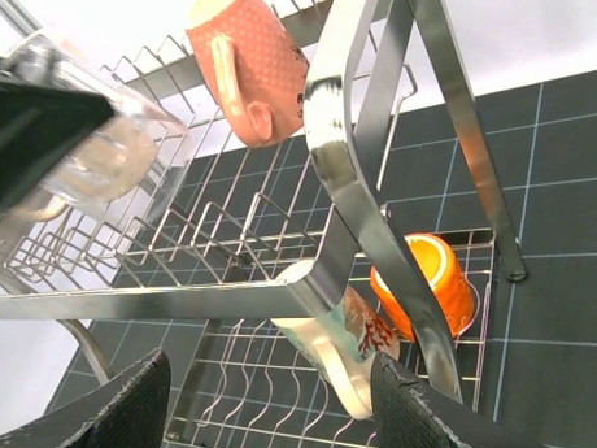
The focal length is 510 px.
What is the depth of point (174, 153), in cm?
30.5
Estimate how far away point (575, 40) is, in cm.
67.4
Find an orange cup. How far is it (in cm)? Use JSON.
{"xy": [436, 259], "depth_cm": 48.4}
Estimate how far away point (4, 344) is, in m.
0.900
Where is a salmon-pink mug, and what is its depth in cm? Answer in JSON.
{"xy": [252, 64], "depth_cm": 30.8}
